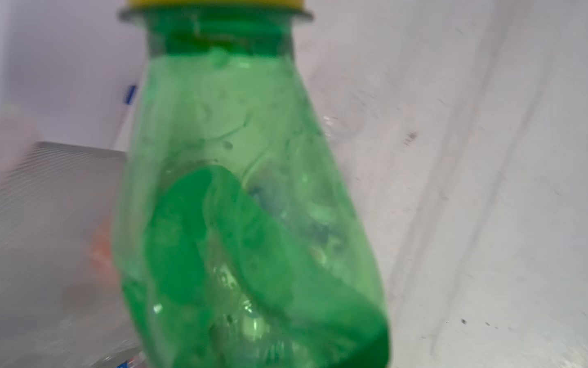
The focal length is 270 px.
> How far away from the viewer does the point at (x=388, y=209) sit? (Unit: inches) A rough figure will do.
It's about 10 inches away.
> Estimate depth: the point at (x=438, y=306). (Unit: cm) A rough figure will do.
24 centimeters or so.
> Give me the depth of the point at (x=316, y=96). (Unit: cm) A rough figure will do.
I'd say 29 centimeters.
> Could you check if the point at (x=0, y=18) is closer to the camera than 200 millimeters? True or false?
false
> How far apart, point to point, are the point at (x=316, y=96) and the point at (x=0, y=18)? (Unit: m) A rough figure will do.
Looks like 0.42 meters.
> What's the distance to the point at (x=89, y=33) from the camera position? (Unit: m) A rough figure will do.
Depth: 0.40 meters.
